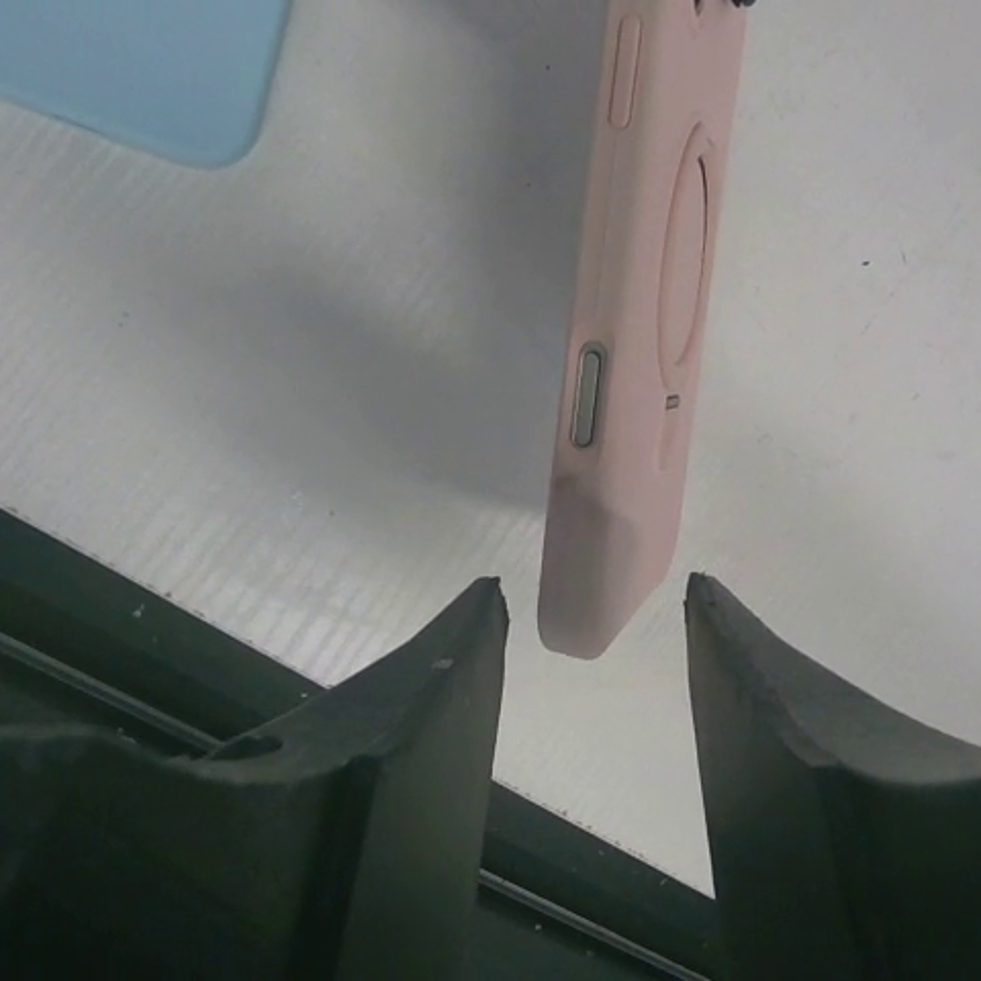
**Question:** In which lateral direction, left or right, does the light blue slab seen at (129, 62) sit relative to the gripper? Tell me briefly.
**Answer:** Confirmed: left.

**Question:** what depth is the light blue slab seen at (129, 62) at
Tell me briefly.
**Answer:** 18.8 cm, roughly.

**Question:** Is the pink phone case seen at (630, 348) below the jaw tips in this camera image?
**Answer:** No.

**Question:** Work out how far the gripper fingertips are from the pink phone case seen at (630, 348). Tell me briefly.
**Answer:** Something like 4.6 cm.

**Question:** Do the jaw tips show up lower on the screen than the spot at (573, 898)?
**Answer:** No.

